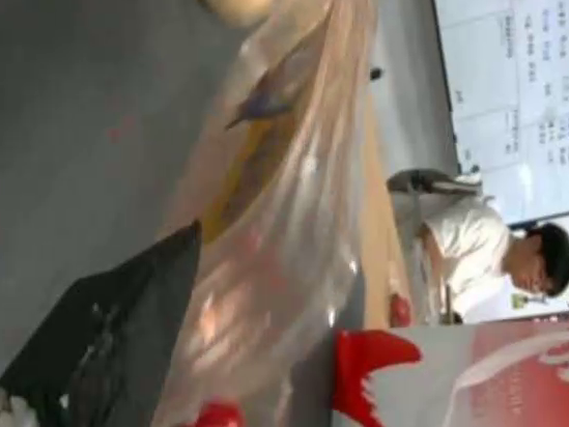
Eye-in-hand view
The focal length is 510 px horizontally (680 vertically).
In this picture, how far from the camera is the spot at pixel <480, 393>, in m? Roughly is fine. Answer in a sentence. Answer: In camera coordinates, the spot at pixel <480, 393> has a depth of 0.32 metres.
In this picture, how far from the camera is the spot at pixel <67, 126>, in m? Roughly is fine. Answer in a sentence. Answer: In camera coordinates, the spot at pixel <67, 126> has a depth of 0.20 metres.
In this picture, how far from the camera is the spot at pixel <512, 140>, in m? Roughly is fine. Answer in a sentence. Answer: In camera coordinates, the spot at pixel <512, 140> has a depth of 3.01 metres.
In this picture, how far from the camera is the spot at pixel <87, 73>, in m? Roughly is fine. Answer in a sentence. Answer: In camera coordinates, the spot at pixel <87, 73> has a depth of 0.21 metres.
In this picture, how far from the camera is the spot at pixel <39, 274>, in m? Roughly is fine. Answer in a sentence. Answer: In camera coordinates, the spot at pixel <39, 274> has a depth of 0.18 metres.
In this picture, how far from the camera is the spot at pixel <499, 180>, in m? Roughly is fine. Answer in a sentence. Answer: In camera coordinates, the spot at pixel <499, 180> has a depth of 3.18 metres.
